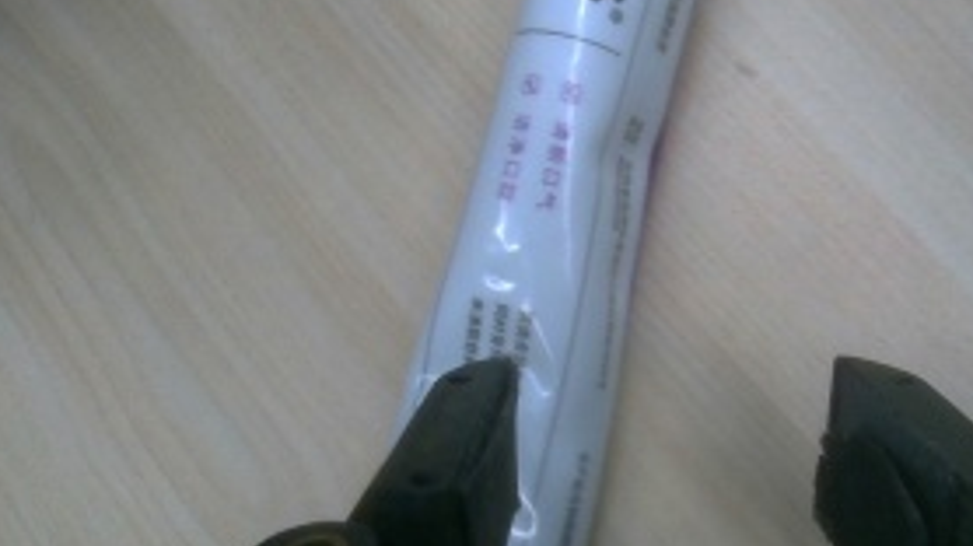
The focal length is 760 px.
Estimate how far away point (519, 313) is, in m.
0.122
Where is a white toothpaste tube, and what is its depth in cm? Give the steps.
Pixel: (537, 288)
Edge pixels: (433, 322), (619, 358)
Span in pixels = √((619 − 433)² + (358 − 322)²) = 189 px
Actual span ≈ 3.2 cm
Distance from the camera = focal length × actual span / span in pixels = 760 × 3.2 / 189 = 12.9 cm
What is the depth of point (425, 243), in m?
0.151
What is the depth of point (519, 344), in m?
0.124
